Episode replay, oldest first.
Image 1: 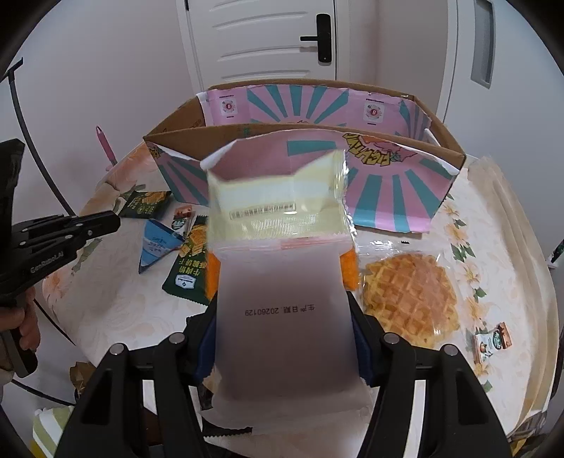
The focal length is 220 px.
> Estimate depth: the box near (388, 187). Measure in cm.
16.9 centimetres
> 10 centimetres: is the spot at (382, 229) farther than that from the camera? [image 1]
yes
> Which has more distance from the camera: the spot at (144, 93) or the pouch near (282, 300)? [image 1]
the spot at (144, 93)
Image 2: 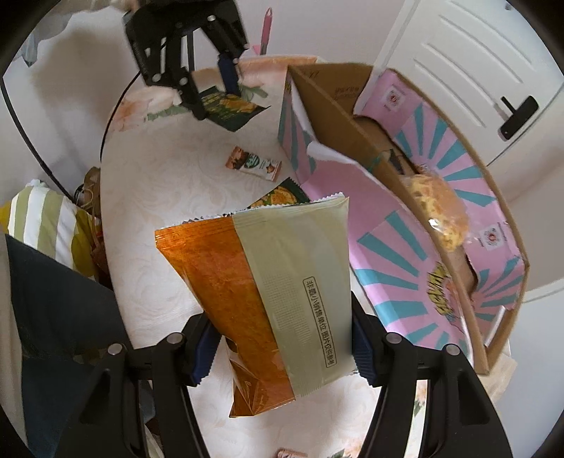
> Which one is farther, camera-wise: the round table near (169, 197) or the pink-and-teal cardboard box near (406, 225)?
the round table
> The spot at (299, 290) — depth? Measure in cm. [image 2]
8.1 centimetres
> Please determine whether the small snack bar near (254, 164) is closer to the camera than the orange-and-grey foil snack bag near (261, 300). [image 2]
no
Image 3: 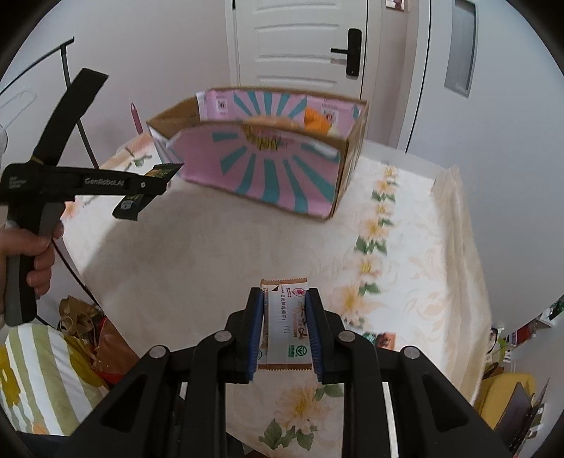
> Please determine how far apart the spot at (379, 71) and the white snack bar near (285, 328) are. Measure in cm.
115.6 centimetres
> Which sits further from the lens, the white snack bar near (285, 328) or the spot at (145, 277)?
the spot at (145, 277)
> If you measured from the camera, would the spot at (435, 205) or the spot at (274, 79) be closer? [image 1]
the spot at (435, 205)
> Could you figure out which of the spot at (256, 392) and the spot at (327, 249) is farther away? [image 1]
the spot at (327, 249)
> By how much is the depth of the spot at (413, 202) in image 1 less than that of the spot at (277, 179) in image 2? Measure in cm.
5.0 centimetres
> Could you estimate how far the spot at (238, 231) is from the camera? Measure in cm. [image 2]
8.0 centimetres
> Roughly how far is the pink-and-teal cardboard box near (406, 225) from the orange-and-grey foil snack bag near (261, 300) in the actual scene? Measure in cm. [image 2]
10.2 centimetres
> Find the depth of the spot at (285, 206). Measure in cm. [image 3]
25.0 centimetres
